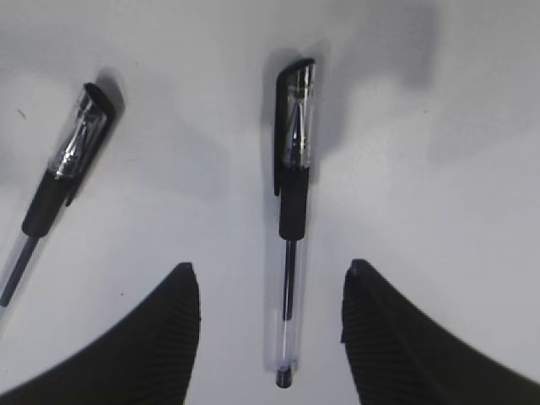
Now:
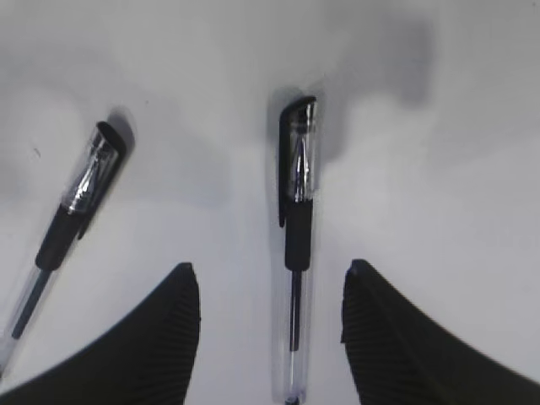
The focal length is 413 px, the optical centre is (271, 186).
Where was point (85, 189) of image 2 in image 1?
[72, 153]
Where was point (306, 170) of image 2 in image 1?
[303, 137]
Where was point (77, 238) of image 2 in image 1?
[65, 205]
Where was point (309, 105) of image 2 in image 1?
[307, 67]
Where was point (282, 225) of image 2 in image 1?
[277, 194]
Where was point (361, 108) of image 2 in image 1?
[361, 73]
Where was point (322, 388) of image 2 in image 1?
[313, 356]
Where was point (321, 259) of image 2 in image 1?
[315, 229]
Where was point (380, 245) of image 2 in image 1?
[376, 215]
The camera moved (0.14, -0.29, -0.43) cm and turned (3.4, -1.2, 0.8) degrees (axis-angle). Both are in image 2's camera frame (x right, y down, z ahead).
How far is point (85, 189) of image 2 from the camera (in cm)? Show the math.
Match in image 1: (72, 153)
Lens distortion: small
With the camera's turn undone = (72, 153) rotated by (-3.4, 1.2, -0.8) degrees = (83, 180)
Parallax in y = 180 - 189 = -9 px, too small to triangulate
Depth by eye ≈ 15.9 cm
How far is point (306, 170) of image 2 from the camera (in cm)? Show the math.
Match in image 1: (303, 137)
Lens distortion: small
With the camera's turn undone = (303, 137) rotated by (-3.4, 1.2, -0.8) degrees = (311, 161)
Parallax in y = 161 - 170 = -9 px, too small to triangulate
Depth by eye ≈ 15.4 cm
